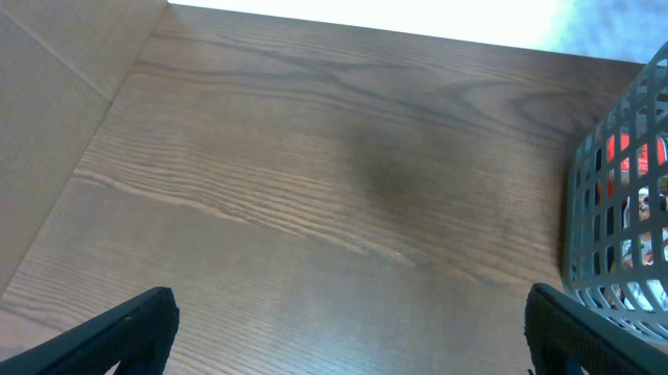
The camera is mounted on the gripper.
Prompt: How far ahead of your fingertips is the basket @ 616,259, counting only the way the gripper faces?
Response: 143 mm

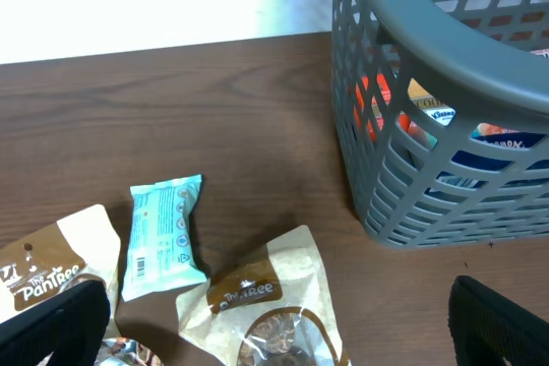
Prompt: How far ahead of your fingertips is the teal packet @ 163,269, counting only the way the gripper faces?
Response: 184 mm

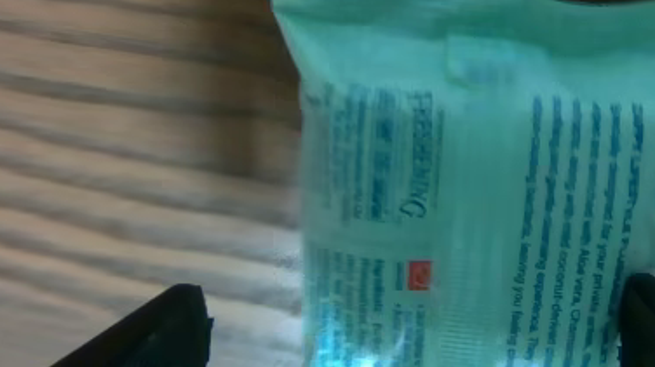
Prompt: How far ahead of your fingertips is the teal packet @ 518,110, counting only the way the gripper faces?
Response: 9 mm

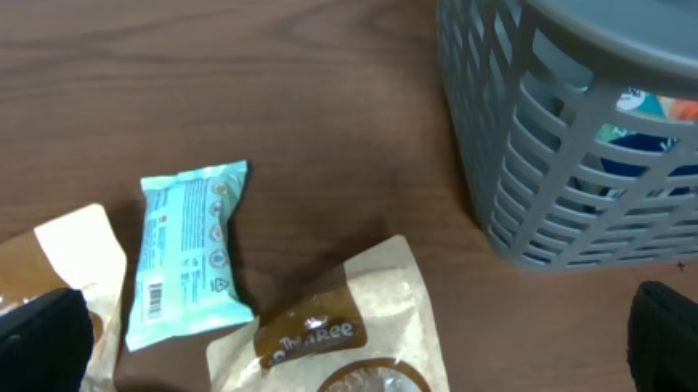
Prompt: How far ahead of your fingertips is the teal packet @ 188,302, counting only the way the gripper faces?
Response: 190 mm

